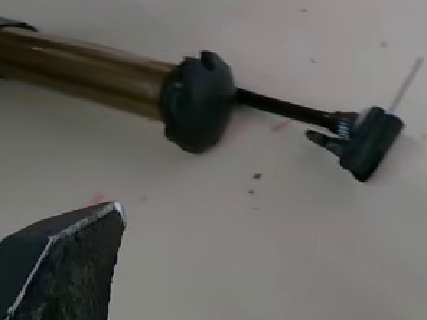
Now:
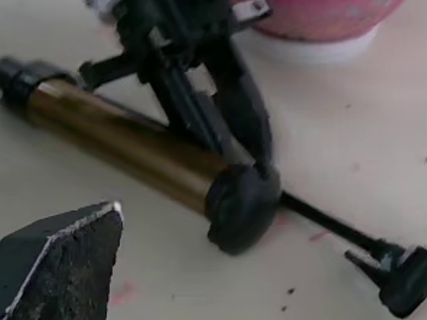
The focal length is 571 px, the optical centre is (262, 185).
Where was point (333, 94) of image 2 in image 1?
[287, 0]
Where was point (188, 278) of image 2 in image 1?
[156, 181]
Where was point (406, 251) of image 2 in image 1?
[361, 115]
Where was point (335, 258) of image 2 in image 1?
[299, 143]
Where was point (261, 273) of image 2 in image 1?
[226, 165]
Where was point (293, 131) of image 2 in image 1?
[248, 38]
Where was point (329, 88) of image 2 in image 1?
out of view
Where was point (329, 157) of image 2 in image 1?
[285, 55]
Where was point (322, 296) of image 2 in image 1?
[287, 175]
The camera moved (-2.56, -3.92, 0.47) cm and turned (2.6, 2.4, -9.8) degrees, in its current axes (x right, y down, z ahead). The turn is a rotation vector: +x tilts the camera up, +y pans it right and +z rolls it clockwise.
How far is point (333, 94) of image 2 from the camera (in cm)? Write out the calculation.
Same point in image 1: (287, 0)
Lens distortion: small
Without the rotation = (287, 0) rotated by (-2.6, -2.4, 9.8) degrees = (291, 33)
Parallax in y = 33 - 94 = -61 px
Pixels from centre = 33 - 185 = -152 px
Depth = (focal length * move down - pixels from centre * move ahead) / parallax = (571 * (-3.92) - (-152) * 0.47) / (-61) = (-2238.32 - (-71.44)) / (-61) = -2166.88 / (-61) = 35.5 cm
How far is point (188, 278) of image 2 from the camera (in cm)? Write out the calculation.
Same point in image 1: (156, 181)
Lens distortion: small
Without the rotation = (156, 181) rotated by (-2.6, -2.4, 9.8) degrees = (131, 187)
Parallax in y = 187 - 278 = -91 px
Pixels from centre = 187 - 185 = 2 px
Depth = (focal length * move down - pixels from centre * move ahead) / parallax = (571 * (-3.92) - 2 * 0.47) / (-91) = (-2238.32 - 0.94) / (-91) = -2239.26 / (-91) = 24.6 cm
